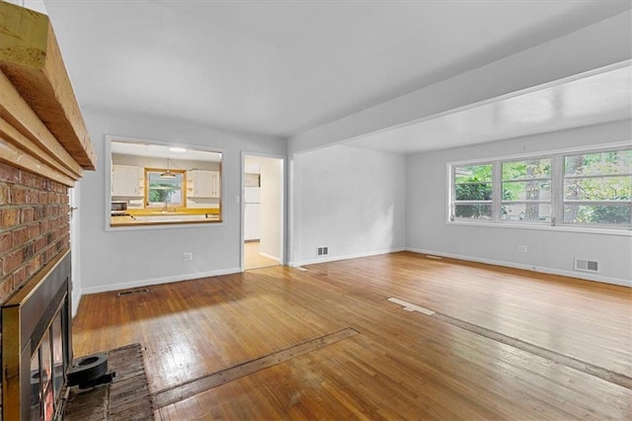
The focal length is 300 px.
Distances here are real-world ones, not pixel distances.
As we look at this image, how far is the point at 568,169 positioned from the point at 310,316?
5184 mm

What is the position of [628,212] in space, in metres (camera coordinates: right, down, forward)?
(4.81, 0.04, 4.68)

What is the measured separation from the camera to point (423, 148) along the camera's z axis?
22.6 ft

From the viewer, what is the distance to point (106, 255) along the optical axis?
4.11 meters

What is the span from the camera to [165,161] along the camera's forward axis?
26.6 feet

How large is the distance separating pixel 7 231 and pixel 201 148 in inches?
165

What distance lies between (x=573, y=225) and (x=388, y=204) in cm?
345

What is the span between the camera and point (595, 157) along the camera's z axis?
4965mm

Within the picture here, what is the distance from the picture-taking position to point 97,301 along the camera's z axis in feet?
12.0

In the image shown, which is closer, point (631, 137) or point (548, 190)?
point (631, 137)

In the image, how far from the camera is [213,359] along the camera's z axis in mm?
2377

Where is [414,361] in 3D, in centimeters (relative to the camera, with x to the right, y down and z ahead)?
(76, 116, 235)

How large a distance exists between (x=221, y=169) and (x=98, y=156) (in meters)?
1.64

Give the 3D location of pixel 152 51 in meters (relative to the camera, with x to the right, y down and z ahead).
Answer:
(-1.34, -1.30, 2.49)

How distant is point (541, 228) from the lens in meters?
5.44

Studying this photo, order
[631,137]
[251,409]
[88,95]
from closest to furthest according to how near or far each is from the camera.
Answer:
[251,409], [88,95], [631,137]

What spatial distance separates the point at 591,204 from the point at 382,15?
5.21m

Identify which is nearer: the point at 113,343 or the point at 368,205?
the point at 113,343

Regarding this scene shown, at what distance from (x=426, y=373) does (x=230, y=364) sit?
4.74ft

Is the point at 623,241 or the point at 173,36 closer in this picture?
the point at 173,36

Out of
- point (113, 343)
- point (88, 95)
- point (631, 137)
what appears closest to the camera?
point (113, 343)

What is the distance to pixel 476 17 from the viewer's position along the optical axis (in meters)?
2.04

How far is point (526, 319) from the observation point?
127 inches
